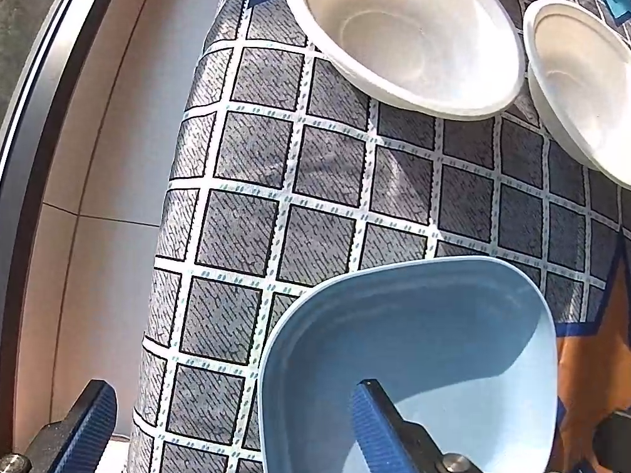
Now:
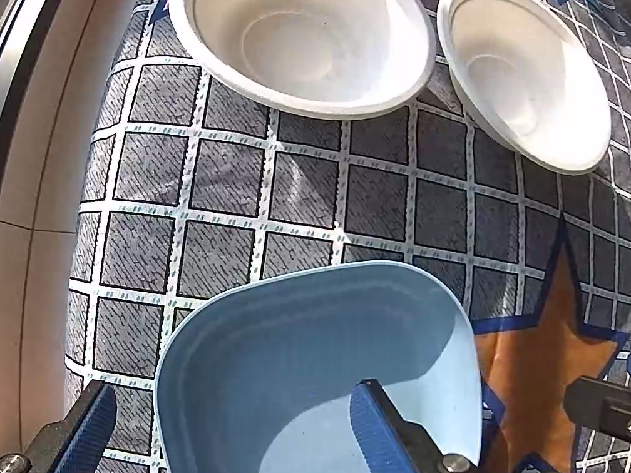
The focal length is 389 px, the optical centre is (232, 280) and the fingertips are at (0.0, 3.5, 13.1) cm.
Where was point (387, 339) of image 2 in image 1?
[477, 334]
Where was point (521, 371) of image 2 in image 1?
[581, 377]
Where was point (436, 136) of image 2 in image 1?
[516, 144]
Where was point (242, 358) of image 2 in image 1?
[340, 347]
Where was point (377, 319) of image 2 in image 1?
[470, 314]
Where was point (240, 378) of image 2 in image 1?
[336, 367]
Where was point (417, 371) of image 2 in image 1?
[499, 368]
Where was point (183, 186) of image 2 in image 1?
[288, 170]
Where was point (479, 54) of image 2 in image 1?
[553, 70]
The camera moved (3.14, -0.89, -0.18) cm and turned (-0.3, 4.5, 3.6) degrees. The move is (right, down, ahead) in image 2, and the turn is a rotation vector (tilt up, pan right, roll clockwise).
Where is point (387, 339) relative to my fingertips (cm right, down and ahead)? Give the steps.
Same point in image 1: (477, 334)
Lens distortion: too large to triangulate
Estimated depth ≈ 16.5 cm
Right of the camera ≈ 7.0 cm
Down from the camera ≈ 2.7 cm
Offset = (right, down, depth) - fingertips = (7.0, 2.7, 16.5) - (0.0, 3.5, 13.1) = (7.0, -0.8, 3.4) cm
Between the fingers? no
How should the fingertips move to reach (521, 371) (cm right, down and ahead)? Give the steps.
Same point in image 1: (581, 377)
Lens distortion: too large to triangulate
Estimated depth ≈ 16.8 cm
Right of the camera ≈ 16.1 cm
Down from the camera ≈ 5.1 cm
Offset = (right, down, depth) - fingertips = (16.1, 5.1, 16.8) - (0.0, 3.5, 13.1) = (16.1, 1.6, 3.7) cm
Between the fingers? no
